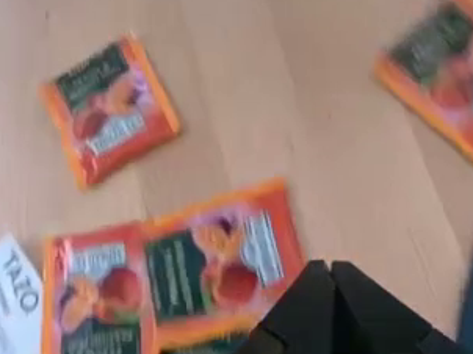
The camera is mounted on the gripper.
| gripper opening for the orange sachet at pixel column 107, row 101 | 63mm |
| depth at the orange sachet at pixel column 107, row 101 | 287mm |
